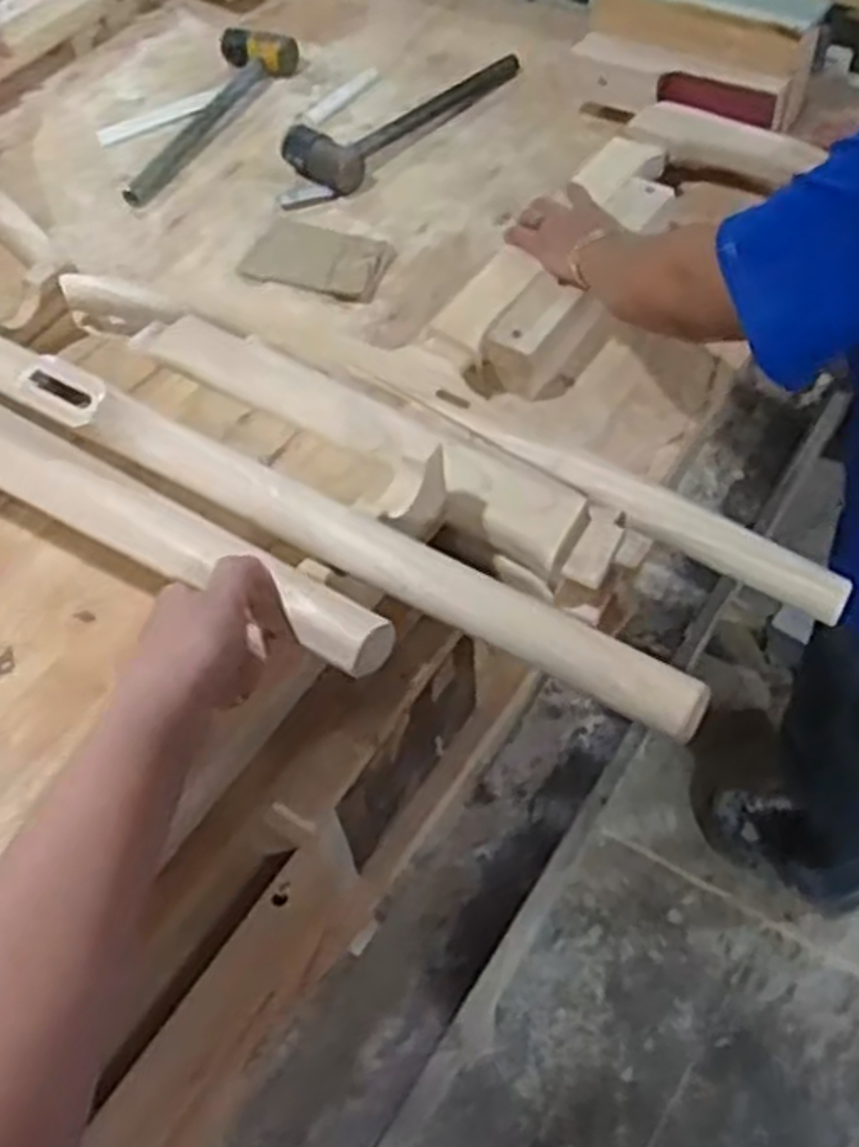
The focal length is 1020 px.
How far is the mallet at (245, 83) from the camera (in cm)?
121.2
